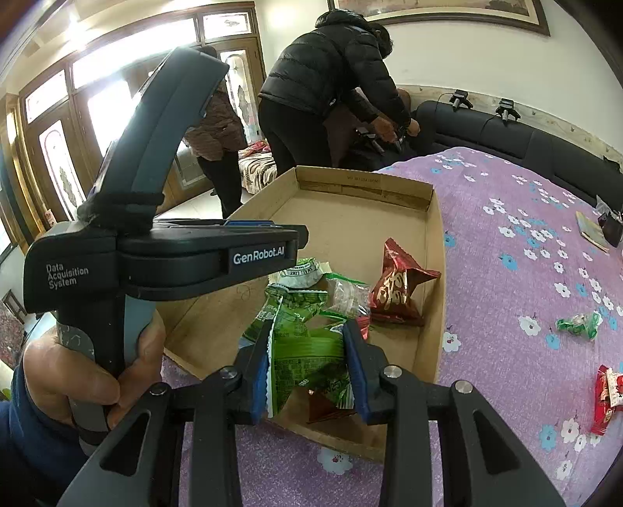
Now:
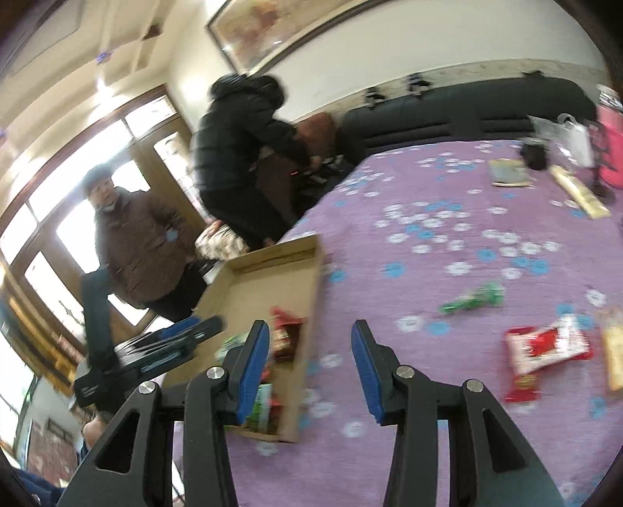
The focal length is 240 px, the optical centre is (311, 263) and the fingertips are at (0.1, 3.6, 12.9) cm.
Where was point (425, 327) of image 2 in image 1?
[542, 335]
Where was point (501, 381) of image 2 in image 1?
[589, 411]
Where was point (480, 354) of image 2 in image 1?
[579, 380]
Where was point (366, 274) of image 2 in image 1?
[479, 252]
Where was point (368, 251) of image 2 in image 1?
[478, 230]
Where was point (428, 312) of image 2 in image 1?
[543, 321]
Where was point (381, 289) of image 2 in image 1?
[497, 275]
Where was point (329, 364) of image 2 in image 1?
[447, 345]
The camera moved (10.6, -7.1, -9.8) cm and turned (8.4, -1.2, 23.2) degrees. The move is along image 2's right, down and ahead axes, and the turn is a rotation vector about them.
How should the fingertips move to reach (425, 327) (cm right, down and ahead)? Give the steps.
Same point in image 1: (542, 335)
Lens distortion: too large to triangulate
Depth by eye: about 21.9 cm
Right of the camera: about 11.7 cm
Down from the camera: about 6.6 cm
From the fingertips = (right, down, depth) - fingertips = (11.7, 6.6, 21.9) - (0.1, 3.6, 12.9) = (11.6, 3.0, 9.0) cm
Would the fingertips close on that exact spot? no
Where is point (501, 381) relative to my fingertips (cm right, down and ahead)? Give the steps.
Same point in image 1: (589, 411)
Lens distortion: too large to triangulate
Depth by eye: about 13.6 cm
Right of the camera: about 16.1 cm
Down from the camera: about 10.0 cm
From the fingertips = (right, down, depth) - fingertips = (16.1, 10.0, 13.6) - (0.1, 3.6, 12.9) = (16.0, 6.4, 0.7) cm
Would the fingertips close on that exact spot? no
